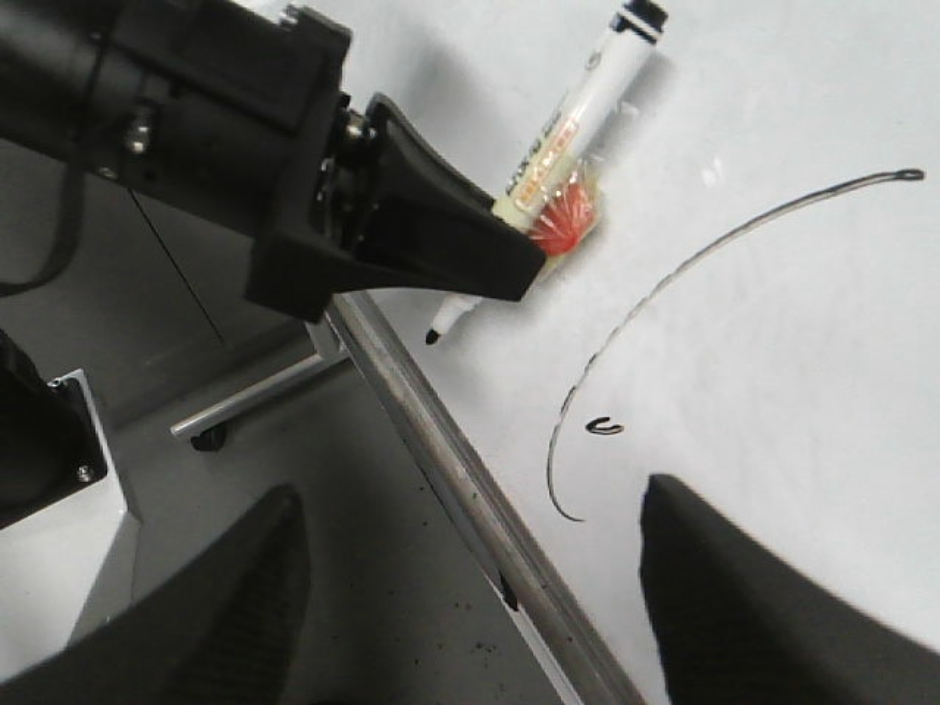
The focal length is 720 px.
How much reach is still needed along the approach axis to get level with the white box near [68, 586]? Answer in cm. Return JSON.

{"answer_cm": 22.6}

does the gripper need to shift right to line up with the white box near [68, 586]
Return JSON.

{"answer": false}

